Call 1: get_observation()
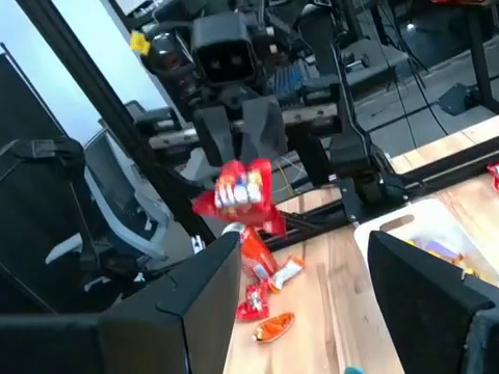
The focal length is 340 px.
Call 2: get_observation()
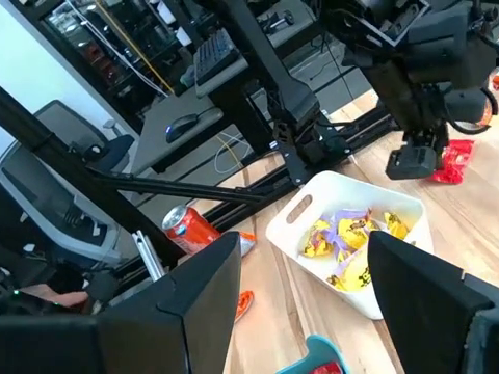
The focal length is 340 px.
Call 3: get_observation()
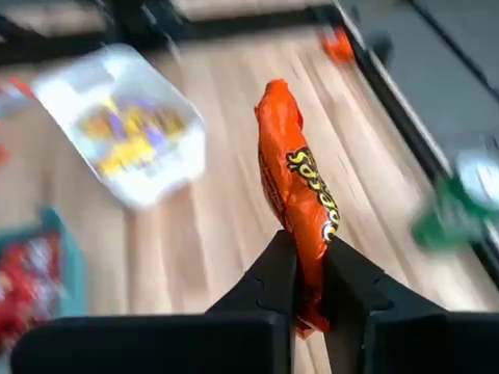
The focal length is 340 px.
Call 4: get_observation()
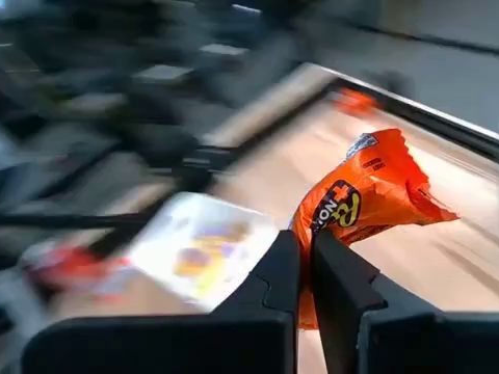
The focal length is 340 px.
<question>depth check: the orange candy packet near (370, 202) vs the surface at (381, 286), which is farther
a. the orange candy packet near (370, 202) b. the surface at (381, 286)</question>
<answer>a</answer>
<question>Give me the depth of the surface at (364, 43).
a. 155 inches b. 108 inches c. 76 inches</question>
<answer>b</answer>
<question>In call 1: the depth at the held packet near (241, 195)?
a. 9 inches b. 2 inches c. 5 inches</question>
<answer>a</answer>
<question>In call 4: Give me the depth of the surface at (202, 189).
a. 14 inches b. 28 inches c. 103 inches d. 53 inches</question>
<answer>b</answer>
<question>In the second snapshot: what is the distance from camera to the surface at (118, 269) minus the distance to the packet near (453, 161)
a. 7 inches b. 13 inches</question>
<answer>b</answer>
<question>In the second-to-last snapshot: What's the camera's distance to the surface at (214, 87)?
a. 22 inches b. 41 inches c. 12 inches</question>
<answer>a</answer>
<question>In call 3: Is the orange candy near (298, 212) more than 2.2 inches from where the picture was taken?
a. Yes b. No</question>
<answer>a</answer>
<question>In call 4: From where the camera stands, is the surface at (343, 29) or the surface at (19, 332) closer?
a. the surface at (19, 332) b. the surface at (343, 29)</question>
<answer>a</answer>
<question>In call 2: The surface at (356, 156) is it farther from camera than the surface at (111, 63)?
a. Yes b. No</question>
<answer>b</answer>
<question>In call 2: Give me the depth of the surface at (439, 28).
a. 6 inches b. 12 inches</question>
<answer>b</answer>
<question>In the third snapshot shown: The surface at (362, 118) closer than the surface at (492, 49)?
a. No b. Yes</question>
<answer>b</answer>
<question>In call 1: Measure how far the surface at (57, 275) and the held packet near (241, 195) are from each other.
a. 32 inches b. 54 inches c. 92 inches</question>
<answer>c</answer>
